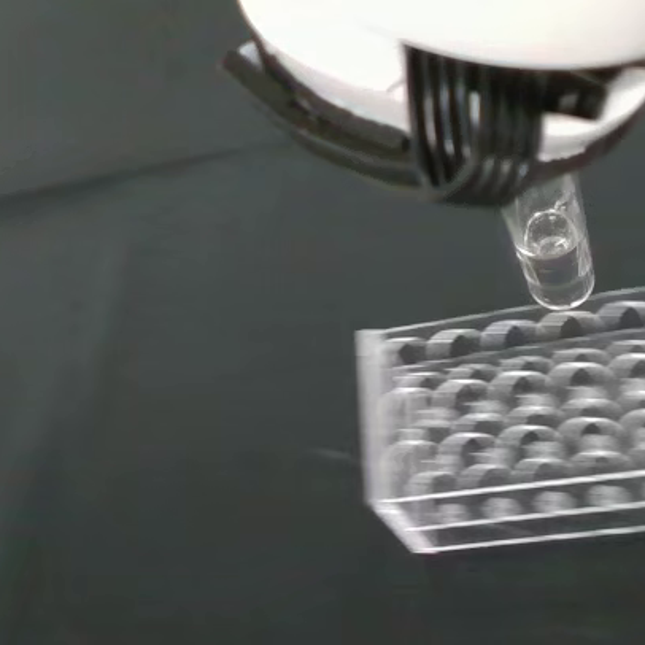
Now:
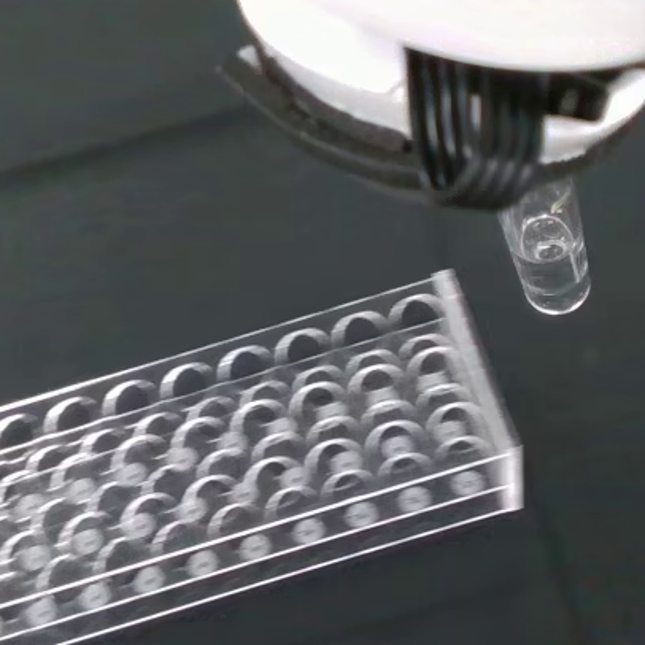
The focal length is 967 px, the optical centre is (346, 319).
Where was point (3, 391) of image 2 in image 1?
[466, 303]
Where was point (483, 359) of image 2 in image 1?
out of view
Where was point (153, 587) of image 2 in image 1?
[617, 502]
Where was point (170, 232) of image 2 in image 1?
[636, 169]
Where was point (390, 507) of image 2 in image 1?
out of view
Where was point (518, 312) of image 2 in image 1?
out of view
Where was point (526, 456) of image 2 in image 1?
out of view
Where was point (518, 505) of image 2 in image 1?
out of view
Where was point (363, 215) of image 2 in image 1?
out of view
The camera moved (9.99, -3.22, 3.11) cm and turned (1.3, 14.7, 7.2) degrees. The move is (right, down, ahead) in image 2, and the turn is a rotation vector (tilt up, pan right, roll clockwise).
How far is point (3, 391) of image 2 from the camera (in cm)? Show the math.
In image 1: (466, 303)
Lens distortion: small
Corrected for the turn = (466, 303) rotated by (-1.3, -14.7, -7.2) degrees = (216, 326)
Disparity in x = 216 - 3 = 213 px
Pixels from centre = 216 - 346 = -130 px
Depth = (focal length * move right - pixels from centre * move ahead) / disparity = (967 * 9.99 - (-130) * 3.11) / 213 = (9660.33 - (-404.3)) / 213 = 10064.63 / 213 = 47.3 cm
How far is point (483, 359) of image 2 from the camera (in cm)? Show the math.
In image 1: out of view, so can't triangulate
Depth ≈ 44.9 cm
